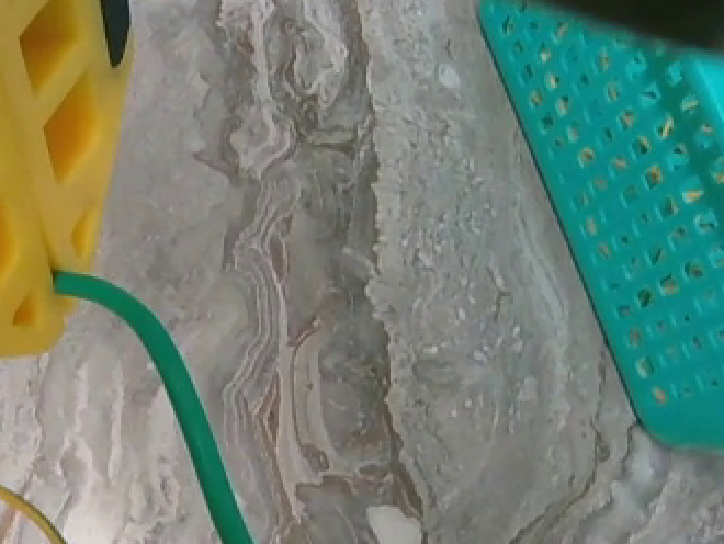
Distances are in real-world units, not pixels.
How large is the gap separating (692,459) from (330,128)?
0.18 meters

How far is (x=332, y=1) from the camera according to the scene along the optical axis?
0.33 m

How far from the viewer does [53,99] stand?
0.296 feet

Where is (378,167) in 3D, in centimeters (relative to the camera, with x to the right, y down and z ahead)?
(0.5, -3.7, 30.8)

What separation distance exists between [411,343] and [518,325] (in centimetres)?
4.6

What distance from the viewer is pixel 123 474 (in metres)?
0.23

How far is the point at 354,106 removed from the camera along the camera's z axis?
31.4 cm

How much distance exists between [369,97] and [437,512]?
0.489 ft

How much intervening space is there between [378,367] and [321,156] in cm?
7.6

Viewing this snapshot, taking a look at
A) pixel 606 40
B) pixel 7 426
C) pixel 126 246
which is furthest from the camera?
pixel 606 40

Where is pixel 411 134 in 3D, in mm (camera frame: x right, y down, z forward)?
(17, -50, 321)

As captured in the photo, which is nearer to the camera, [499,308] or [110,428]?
[110,428]

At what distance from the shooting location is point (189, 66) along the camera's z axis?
0.29 metres

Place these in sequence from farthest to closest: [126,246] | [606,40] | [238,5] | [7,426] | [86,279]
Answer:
1. [238,5]
2. [606,40]
3. [126,246]
4. [7,426]
5. [86,279]

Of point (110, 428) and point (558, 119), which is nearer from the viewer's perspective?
point (110, 428)

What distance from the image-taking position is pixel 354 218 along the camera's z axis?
0.967 feet

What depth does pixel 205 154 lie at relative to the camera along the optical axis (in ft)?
0.91

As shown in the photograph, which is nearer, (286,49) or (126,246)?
(126,246)

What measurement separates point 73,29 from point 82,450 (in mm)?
158

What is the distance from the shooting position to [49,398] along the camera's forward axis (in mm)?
224

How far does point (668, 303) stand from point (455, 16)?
5.82 inches

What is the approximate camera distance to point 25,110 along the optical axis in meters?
0.09

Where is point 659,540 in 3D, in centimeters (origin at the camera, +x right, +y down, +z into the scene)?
(10.1, 9.3, 30.3)
